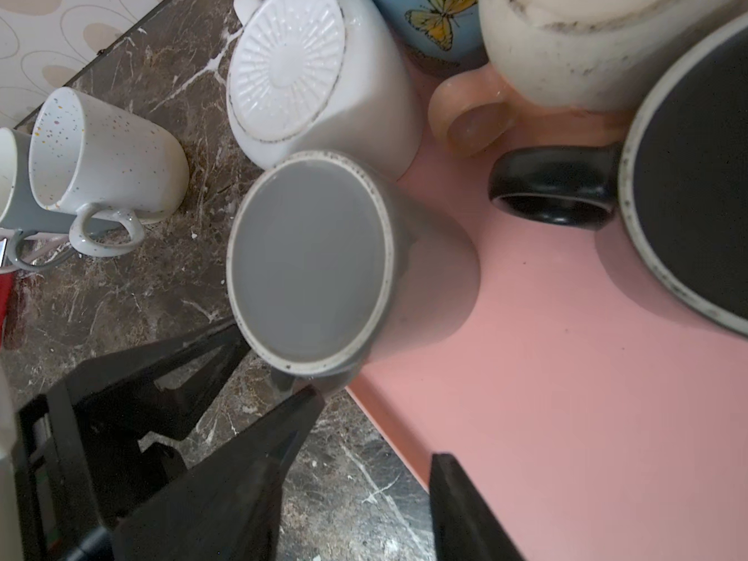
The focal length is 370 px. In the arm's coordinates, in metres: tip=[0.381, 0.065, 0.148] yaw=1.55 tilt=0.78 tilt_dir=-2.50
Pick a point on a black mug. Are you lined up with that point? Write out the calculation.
Black mug: at (743, 183)
Spot straight below the gripper: (474, 384)
Offset right in the image ~ 0.088 m
Offset up in the image ~ 0.067 m
Image right, in the arm's axes = (cos(yaw), sin(yaw)) = (cos(1.55), sin(1.55)) = (0.021, 1.000)
Image up, in the arm's axes = (-sin(yaw), cos(yaw)) = (-1.000, 0.021)
Move = offset right * image right + offset up * image up = 0.088 * (0.021, 1.000) + 0.067 * (-1.000, 0.021) = (-0.065, 0.089) m
New position = tip + move = (0.381, 0.065) + (-0.065, 0.089) = (0.316, 0.154) m
Length of the move = sqrt((-0.065)**2 + 0.089**2) = 0.110 m
Lined up (within 0.02 m)? 0.110 >= 0.02, so no
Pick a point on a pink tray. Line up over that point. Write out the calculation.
Pink tray: at (676, 459)
Spot straight below the gripper: (474, 384)
Offset right in the image ~ 0.085 m
Offset up in the image ~ -0.022 m
Image right, in the arm's axes = (cos(yaw), sin(yaw)) = (cos(1.55), sin(1.55)) = (0.021, 1.000)
Image up, in the arm's axes = (-sin(yaw), cos(yaw)) = (-1.000, 0.021)
Move = offset right * image right + offset up * image up = 0.085 * (0.021, 1.000) + (-0.022) * (-1.000, 0.021) = (0.024, 0.085) m
New position = tip + move = (0.381, 0.065) + (0.024, 0.085) = (0.405, 0.150) m
Length of the move = sqrt(0.024**2 + 0.085**2) = 0.088 m
Lined up before moving (within 0.02 m)? 0.088 >= 0.02, so no
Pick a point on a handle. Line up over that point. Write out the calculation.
Handle: at (554, 185)
Spot straight below the gripper: (474, 384)
Offset right in the image ~ 0.047 m
Offset up in the image ~ 0.077 m
Image right, in the arm's axes = (cos(yaw), sin(yaw)) = (cos(1.55), sin(1.55)) = (0.021, 1.000)
Image up, in the arm's axes = (-sin(yaw), cos(yaw)) = (-1.000, 0.021)
Move = offset right * image right + offset up * image up = 0.047 * (0.021, 1.000) + 0.077 * (-1.000, 0.021) = (-0.076, 0.049) m
New position = tip + move = (0.381, 0.065) + (-0.076, 0.049) = (0.305, 0.114) m
Length of the move = sqrt((-0.076)**2 + 0.049**2) = 0.090 m
Lined up before moving (within 0.02 m)? 0.090 >= 0.02, so no
